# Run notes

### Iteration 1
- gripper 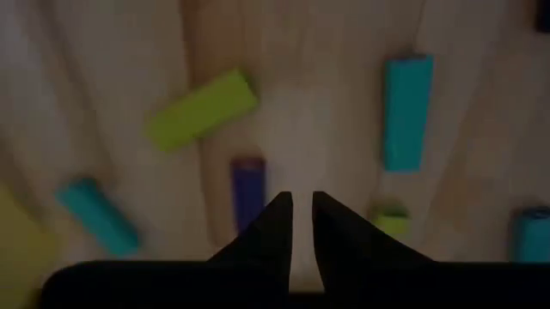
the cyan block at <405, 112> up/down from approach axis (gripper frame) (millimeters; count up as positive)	22

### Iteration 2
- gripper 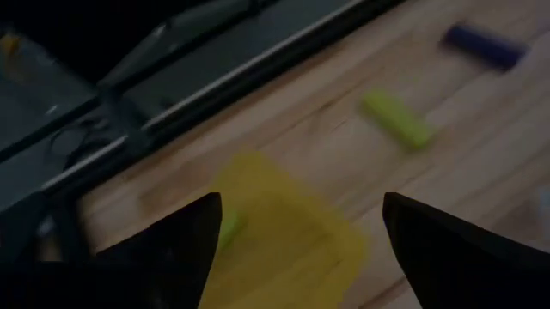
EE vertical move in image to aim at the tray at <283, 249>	down

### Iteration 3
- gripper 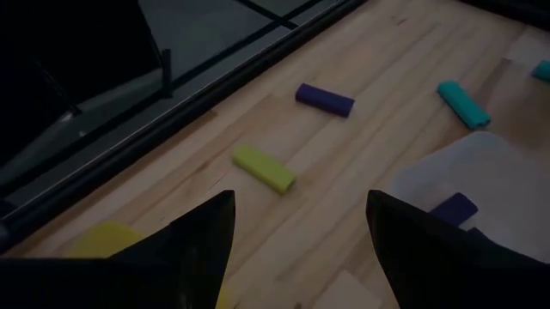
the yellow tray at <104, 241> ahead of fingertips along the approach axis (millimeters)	87
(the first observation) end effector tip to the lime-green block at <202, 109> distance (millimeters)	102

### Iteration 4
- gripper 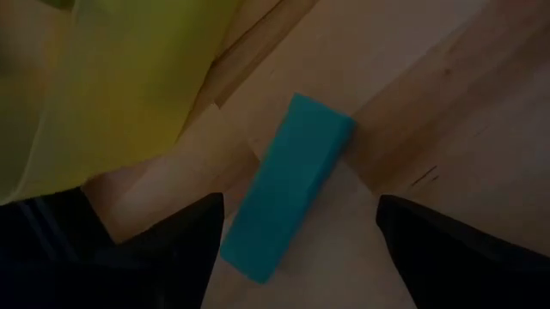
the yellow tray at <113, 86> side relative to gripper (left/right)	left
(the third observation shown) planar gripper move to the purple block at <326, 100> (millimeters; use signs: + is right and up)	(53, 1)
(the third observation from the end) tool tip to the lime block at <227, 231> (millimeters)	158
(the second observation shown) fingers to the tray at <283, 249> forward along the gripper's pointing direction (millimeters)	110
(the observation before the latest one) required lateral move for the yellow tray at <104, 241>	left
